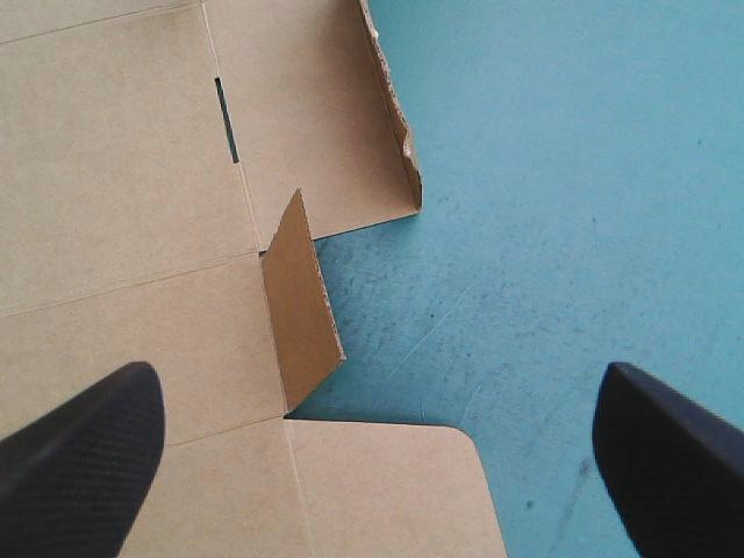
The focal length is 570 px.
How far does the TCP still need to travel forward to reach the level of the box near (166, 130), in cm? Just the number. 27.1
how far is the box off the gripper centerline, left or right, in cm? 13.3 left
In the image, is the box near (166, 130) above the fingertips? yes
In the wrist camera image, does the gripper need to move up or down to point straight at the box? up
